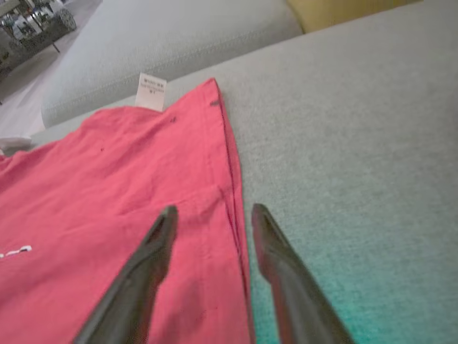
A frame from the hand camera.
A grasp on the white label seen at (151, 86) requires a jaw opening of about 2.6 cm.
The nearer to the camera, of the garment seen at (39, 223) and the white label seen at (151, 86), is the garment.
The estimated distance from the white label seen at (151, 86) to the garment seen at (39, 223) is 15.1 cm.
